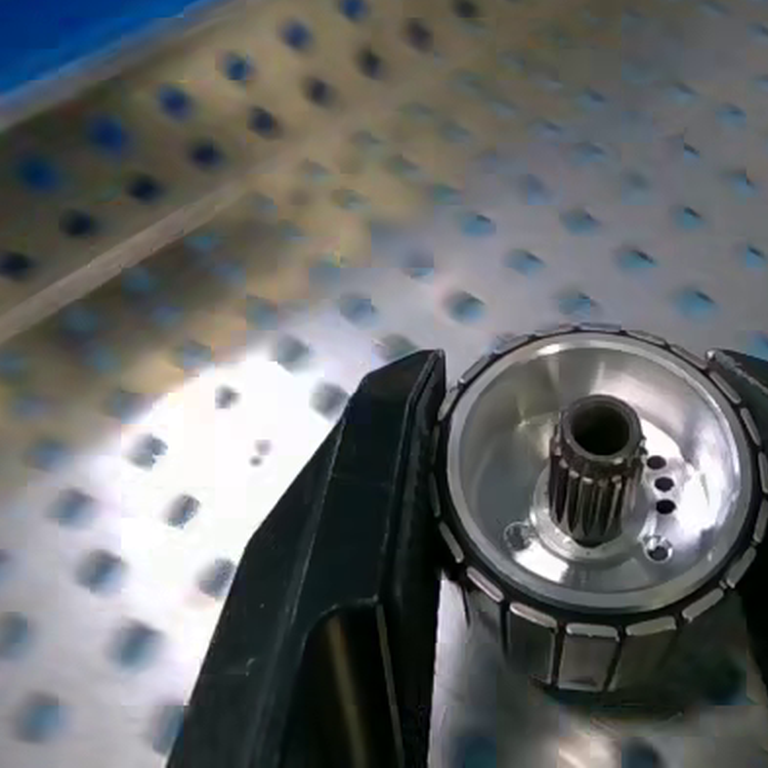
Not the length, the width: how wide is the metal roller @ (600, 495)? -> 33 millimetres
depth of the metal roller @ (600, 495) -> 75 millimetres
